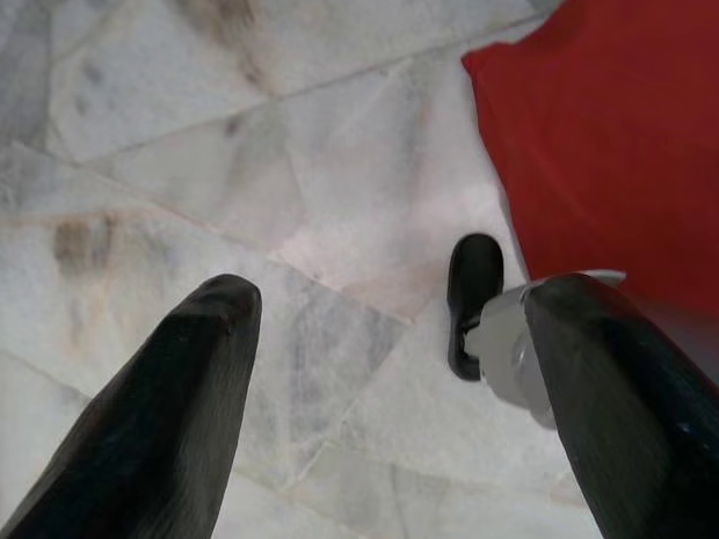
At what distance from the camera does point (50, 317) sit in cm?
72.0

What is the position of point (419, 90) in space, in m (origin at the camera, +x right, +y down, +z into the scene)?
(0.080, -0.240, 0.627)

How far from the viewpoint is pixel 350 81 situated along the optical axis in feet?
2.088

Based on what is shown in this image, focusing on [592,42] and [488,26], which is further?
[488,26]

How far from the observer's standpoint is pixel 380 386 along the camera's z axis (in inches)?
25.90

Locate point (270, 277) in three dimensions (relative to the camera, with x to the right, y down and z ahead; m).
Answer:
(-0.127, 0.012, 0.667)

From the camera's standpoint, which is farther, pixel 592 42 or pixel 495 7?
pixel 495 7

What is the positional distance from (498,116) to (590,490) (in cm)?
54.0

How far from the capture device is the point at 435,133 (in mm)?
627

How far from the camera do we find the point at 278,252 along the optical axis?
662 mm

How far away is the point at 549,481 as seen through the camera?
25.16 inches

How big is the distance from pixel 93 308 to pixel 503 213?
619mm

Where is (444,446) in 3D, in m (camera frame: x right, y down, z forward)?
(0.119, 0.249, 0.653)

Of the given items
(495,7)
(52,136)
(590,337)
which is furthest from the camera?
(52,136)

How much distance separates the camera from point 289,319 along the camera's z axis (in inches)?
26.29

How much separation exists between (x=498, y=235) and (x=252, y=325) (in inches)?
22.59

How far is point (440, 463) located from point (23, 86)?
82.4cm

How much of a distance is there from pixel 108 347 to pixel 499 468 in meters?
0.602

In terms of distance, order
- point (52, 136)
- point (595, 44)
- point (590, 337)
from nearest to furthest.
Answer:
point (590, 337) → point (595, 44) → point (52, 136)

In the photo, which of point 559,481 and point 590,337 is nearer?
point 590,337

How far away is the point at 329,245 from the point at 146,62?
0.375m

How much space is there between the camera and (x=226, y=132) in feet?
2.167

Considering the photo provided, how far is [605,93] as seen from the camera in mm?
412
